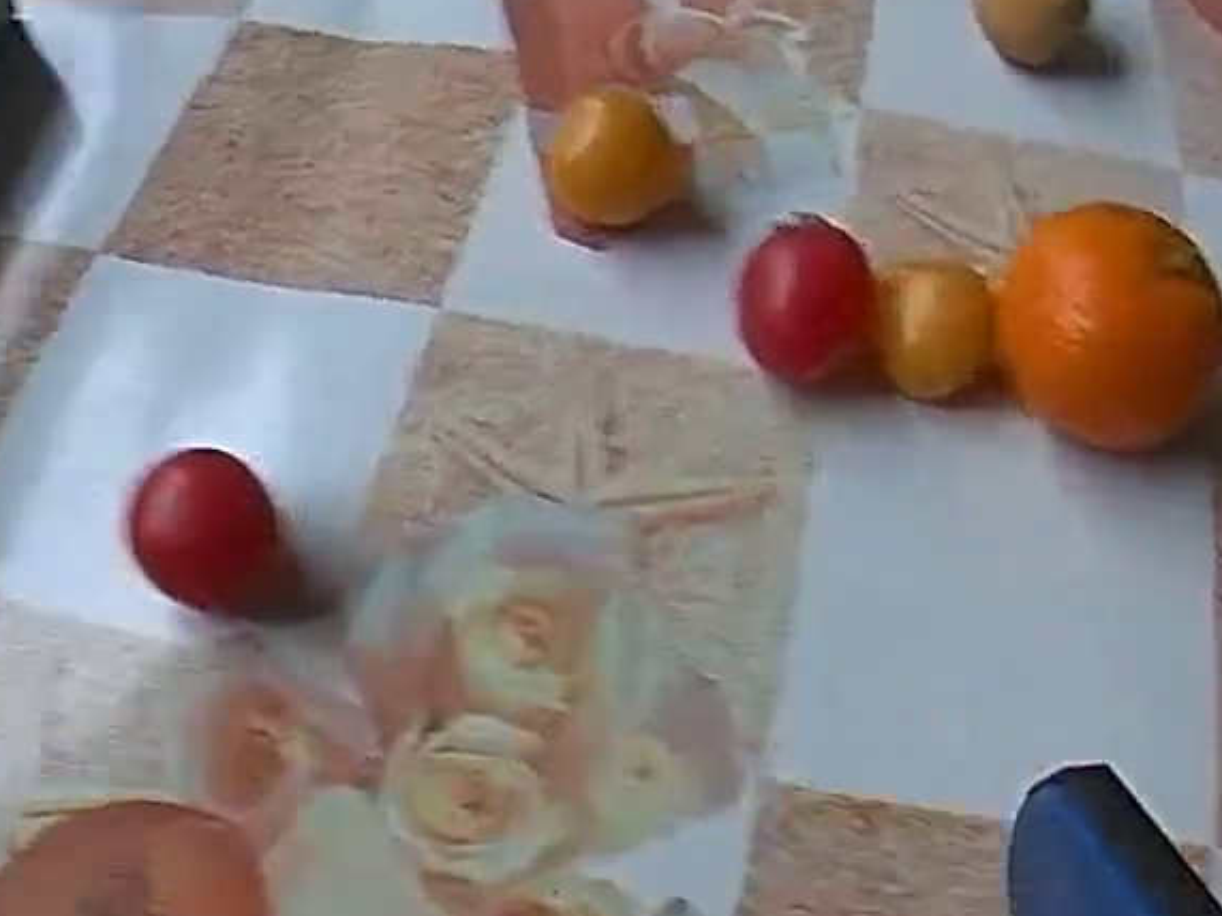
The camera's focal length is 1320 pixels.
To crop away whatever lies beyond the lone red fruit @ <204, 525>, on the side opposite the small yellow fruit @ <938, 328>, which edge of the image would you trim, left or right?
Left.
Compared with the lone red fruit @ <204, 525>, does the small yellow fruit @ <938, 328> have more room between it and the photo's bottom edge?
Yes.
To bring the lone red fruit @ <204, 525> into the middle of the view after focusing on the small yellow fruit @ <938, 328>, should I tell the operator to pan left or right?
Left.
